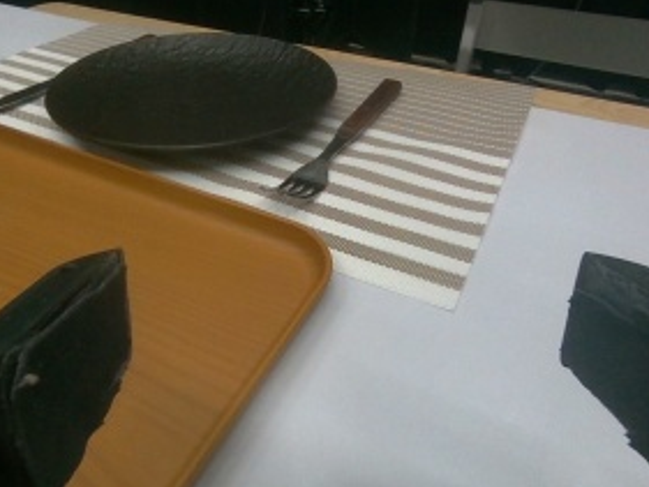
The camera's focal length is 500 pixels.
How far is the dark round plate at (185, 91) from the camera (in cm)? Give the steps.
Actual size ≈ 20.6 cm
Edge pixels: (46, 102), (337, 81)
Apparent size = √((337 − 46)² + (102 − 81)²) = 292 px
Depth = focal length × actual size / apparent size = 500 × 20.6 / 292 = 35.3 cm
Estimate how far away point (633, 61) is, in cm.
146.3
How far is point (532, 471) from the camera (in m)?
0.17
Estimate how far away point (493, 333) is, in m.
0.22
